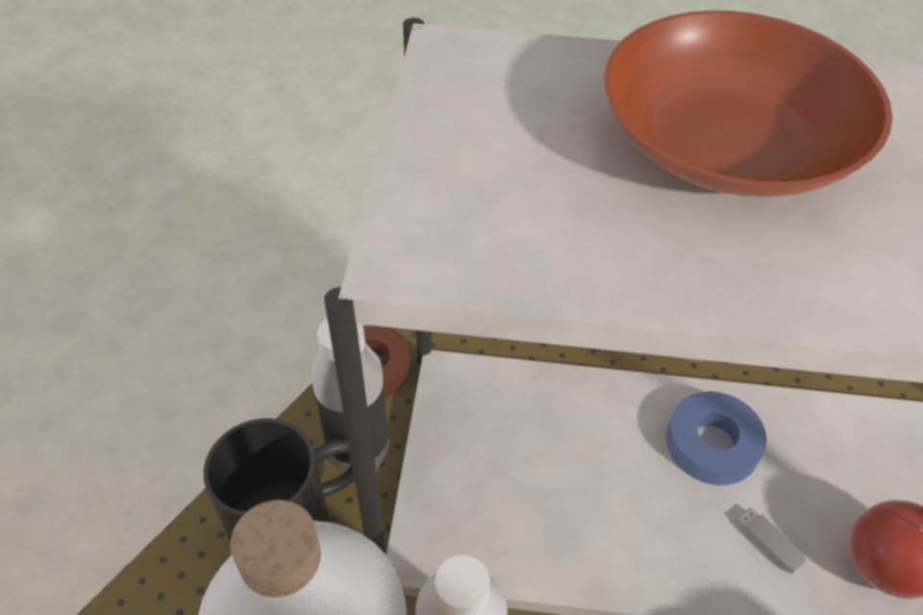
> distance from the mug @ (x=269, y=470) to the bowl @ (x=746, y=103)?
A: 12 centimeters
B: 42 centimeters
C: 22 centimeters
B
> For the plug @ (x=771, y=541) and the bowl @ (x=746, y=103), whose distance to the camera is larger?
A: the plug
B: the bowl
A
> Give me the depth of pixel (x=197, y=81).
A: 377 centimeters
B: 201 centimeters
B
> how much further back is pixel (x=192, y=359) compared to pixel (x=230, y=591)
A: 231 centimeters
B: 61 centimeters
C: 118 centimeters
C
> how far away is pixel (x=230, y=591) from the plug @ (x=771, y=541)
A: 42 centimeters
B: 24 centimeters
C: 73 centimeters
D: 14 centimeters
A
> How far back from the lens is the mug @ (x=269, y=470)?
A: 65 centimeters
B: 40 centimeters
A
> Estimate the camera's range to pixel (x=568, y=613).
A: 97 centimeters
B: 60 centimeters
B
